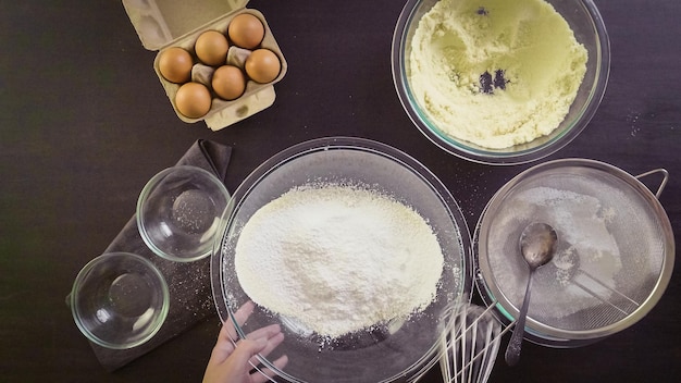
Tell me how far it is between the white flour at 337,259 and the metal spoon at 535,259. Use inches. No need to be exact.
9 inches.
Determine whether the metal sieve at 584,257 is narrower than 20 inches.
Yes.
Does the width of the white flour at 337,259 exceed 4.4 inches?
Yes.
